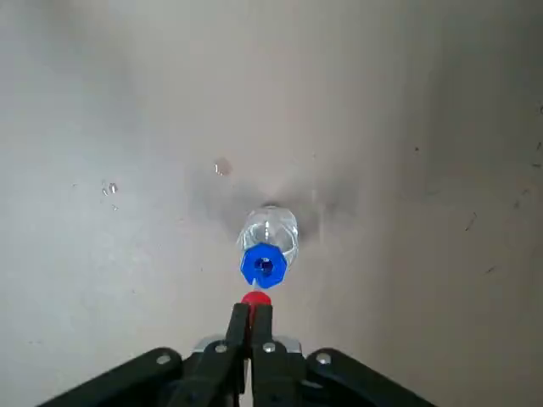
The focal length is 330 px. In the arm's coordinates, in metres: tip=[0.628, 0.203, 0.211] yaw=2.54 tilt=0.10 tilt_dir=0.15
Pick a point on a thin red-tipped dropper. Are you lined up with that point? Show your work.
Thin red-tipped dropper: at (255, 299)
Spot straight below the gripper: (271, 252)
Offset right in the image ≈ 0.000 m
Offset up in the image ≈ 0.009 m, after correcting for the viewing angle (in raw pixels, the point is below the landing spot)
Image right, in the arm's axes = (cos(yaw), sin(yaw)) = (cos(2.54), sin(2.54)) = (-0.824, 0.566)
Image up, in the arm's axes = (-sin(yaw), cos(yaw)) = (-0.566, -0.824)
Move = offset right · image right + offset up · image up = 0.000 · (-0.824, 0.566) + 0.009 · (-0.566, -0.824) = (-0.005, -0.007) m
Goal = tip + move = (0.628, 0.203) + (-0.005, -0.007) = (0.623, 0.196) m
Distance to move = √((-0.005)² + (-0.007)²) = 0.009 m
Lined up (within 0.02 m)? 0.009 < 0.02, so yes
